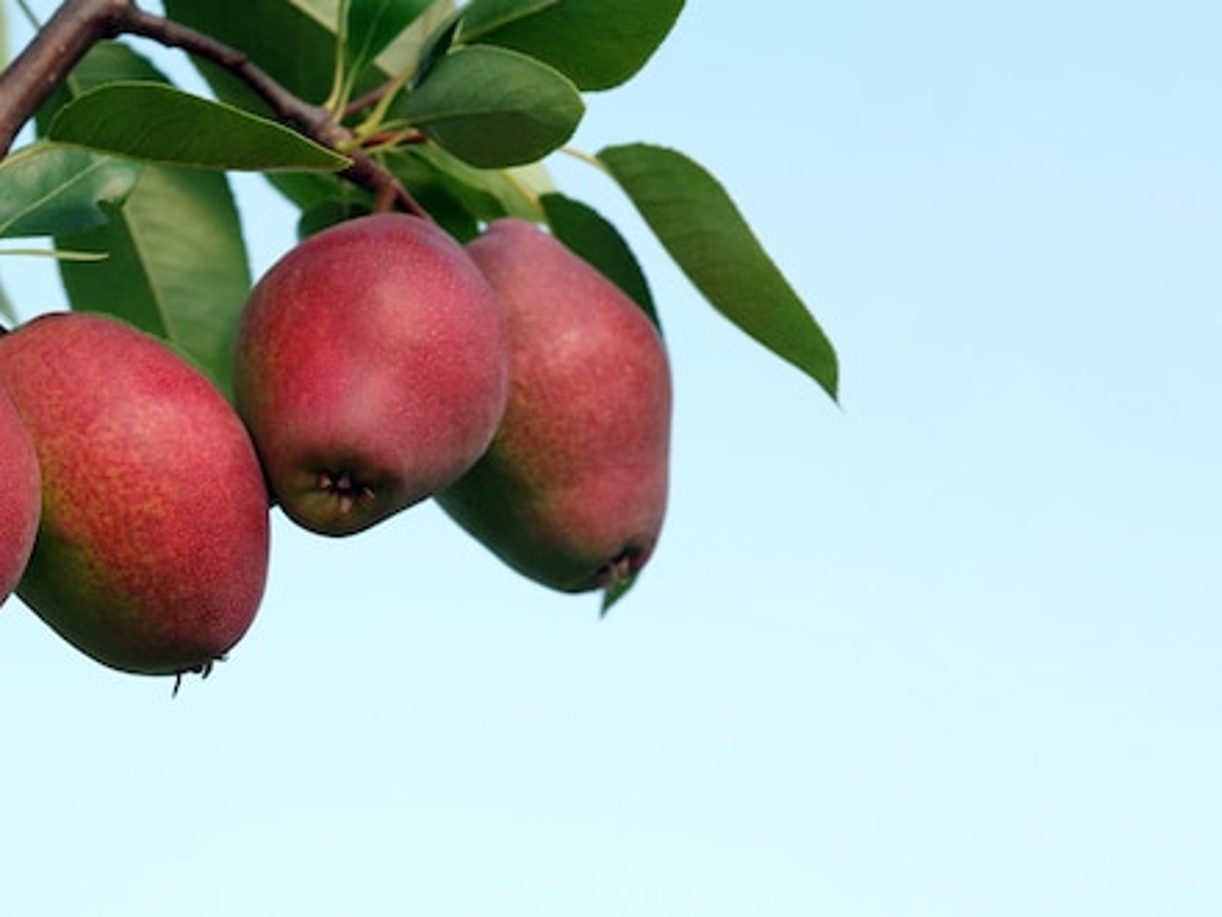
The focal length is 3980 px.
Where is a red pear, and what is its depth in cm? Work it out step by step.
Position in the image: (569, 422)
Edge pixels: (552, 236), (580, 591)
Size in the image = √((580 − 552)² + (591 − 236)²) = 356 px
Real size ≈ 8.1 cm
Depth = focal length × real size ÷ size in the image = 3980 × 8.1 ÷ 356 = 90.6 cm
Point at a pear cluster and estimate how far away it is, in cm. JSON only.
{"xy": [206, 472], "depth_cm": 79.8}
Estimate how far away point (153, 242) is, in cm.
100.8
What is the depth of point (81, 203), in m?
0.850
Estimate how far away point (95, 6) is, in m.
0.875
